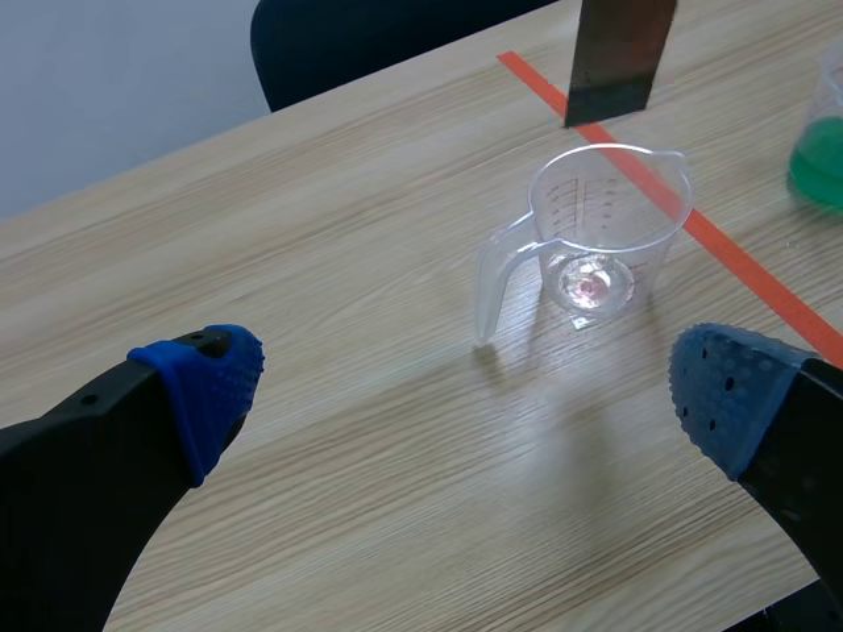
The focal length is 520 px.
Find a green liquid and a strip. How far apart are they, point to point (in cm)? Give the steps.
Green liquid: at (818, 154), depth ~ 36.0 cm
Strip: at (771, 290), depth ~ 34.5 cm
Difference in the image plane ~ 10.6 cm
Depth difference = 36.0 - 34.5 = 1.5 cm
Total distance = sqrt(difference in the image plane**2 + depth difference**2) = sqrt(10.6**2 + 1.5**2) = 10.7 cm
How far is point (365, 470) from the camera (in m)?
0.323
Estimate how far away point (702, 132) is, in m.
0.444
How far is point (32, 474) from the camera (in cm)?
6.2
